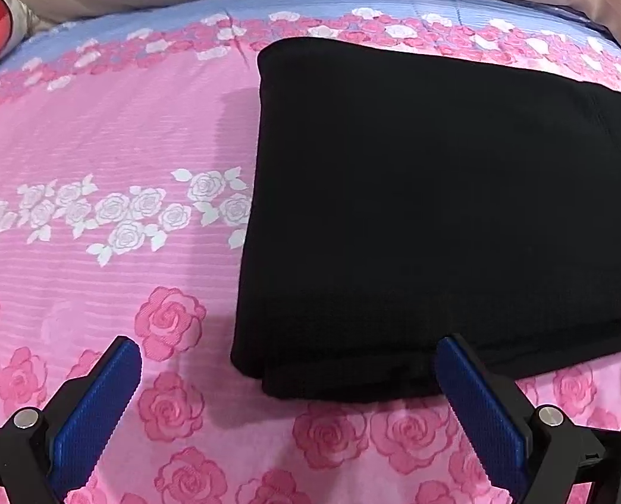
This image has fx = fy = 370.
**Question:** Depth check: is the spot at (137, 210) in front of the spot at (103, 437) from the camera's point of view?
**Answer:** nope

**Question:** So is the spot at (523, 126) further from the camera than 8 cm, would you say?
**Answer:** yep

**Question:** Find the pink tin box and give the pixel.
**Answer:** not in view

**Question:** Depth of the rose-print bedsheet @ (48, 170) from the viewer? Measure in cm. A rough figure will do. Just the number.
**Answer:** 23

